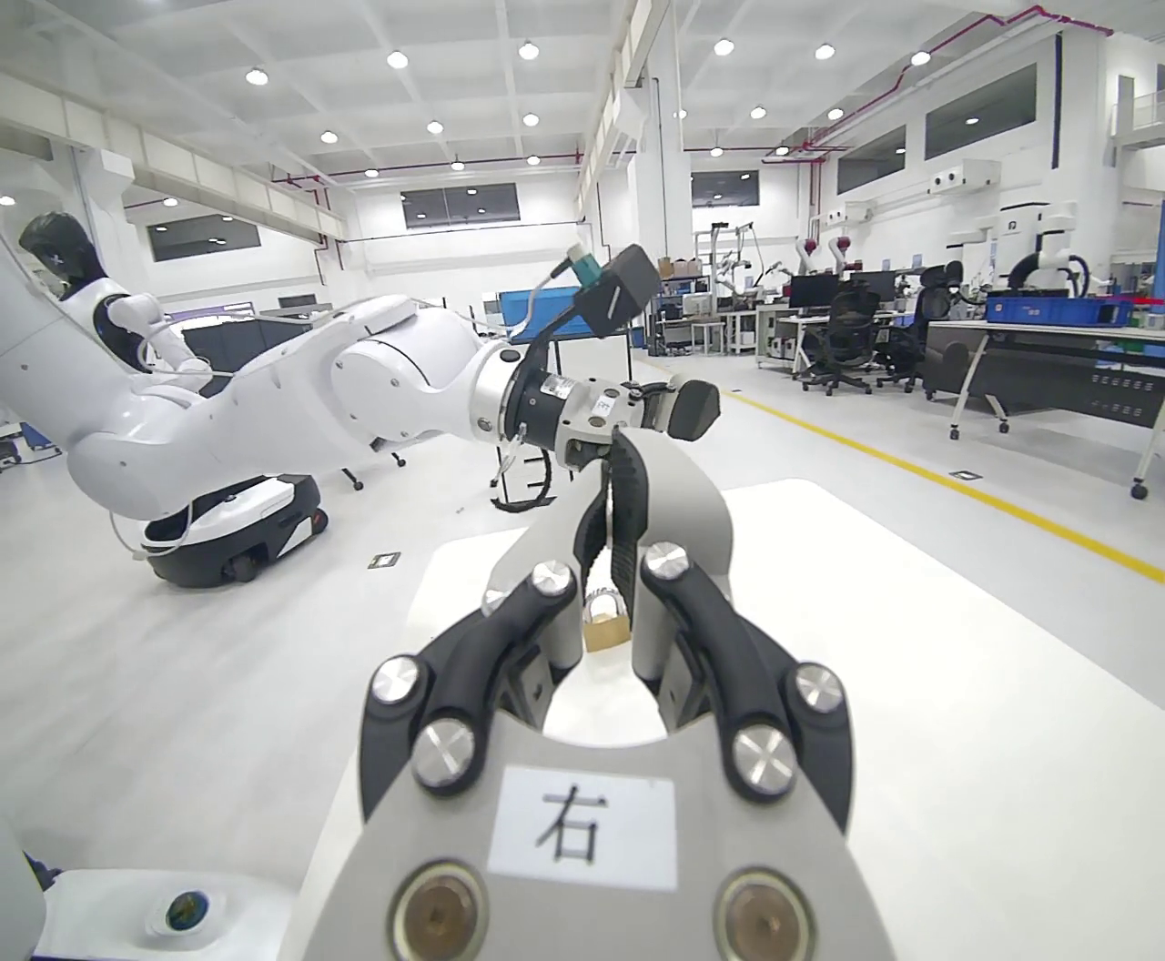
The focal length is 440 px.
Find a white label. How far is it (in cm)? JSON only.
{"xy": [564, 825], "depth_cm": 5.0}
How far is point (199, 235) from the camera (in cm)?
582.5
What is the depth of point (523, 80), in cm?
482.2
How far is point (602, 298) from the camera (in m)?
0.26
